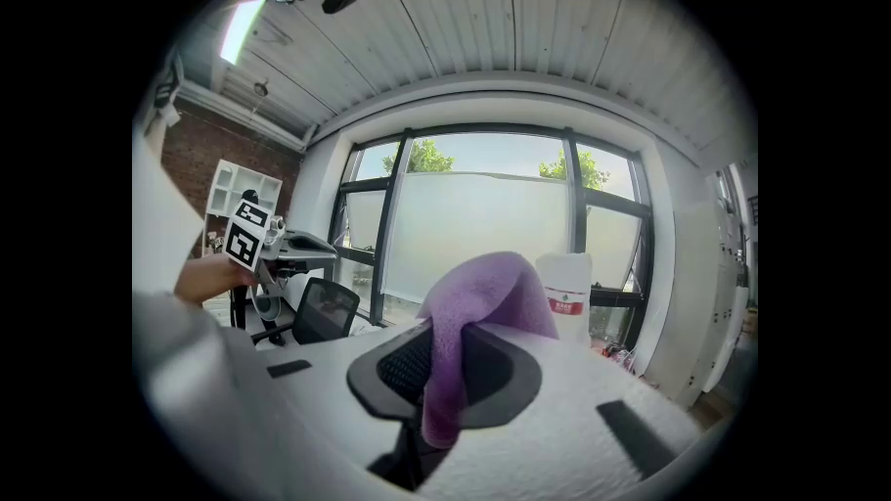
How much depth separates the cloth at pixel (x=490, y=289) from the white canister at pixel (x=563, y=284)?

About 444 millimetres

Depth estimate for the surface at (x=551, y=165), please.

About 1106 millimetres

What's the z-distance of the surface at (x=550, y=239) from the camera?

About 1072 millimetres

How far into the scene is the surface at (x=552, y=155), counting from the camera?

About 1104 millimetres

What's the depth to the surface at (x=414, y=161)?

About 1503 millimetres

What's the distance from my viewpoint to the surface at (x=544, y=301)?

About 89 millimetres

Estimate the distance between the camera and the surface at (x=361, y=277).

About 1591 millimetres

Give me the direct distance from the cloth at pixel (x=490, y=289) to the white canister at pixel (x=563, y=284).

About 668 millimetres

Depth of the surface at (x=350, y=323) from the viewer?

About 649 millimetres

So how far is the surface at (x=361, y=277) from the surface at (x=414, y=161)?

About 1473 millimetres

